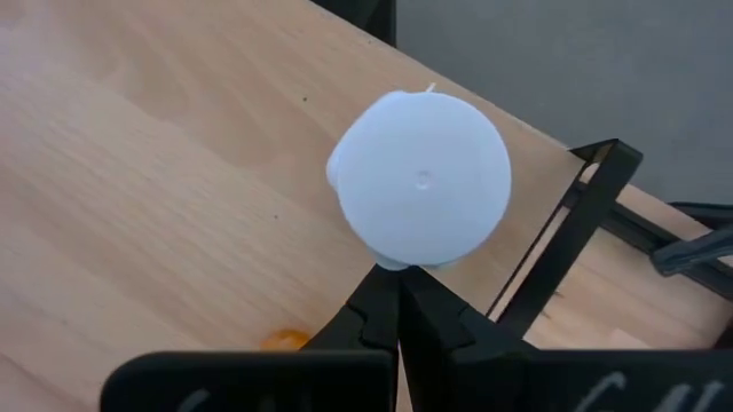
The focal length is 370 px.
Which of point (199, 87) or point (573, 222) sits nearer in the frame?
point (573, 222)

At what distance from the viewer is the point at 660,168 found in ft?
3.362

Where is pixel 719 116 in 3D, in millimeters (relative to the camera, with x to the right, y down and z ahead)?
(976, -252, 1007)

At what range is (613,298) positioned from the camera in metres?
0.304

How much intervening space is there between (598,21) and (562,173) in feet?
3.761

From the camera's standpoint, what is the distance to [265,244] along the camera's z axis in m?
0.174

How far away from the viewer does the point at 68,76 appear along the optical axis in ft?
0.586

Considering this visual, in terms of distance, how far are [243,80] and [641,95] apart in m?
1.212

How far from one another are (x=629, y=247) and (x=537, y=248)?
0.193m

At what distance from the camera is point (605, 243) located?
0.988 ft

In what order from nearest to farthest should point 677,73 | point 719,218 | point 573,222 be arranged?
1. point 573,222
2. point 719,218
3. point 677,73

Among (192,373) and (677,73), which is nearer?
(192,373)

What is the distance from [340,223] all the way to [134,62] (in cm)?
12.4

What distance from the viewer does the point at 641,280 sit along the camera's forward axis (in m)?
0.301

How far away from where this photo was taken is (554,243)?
128 millimetres

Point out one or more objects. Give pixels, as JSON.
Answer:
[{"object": "white cap", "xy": [418, 177]}]

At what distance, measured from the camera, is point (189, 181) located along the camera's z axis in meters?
0.176

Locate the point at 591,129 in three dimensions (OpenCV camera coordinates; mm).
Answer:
(640, -219, 1031)
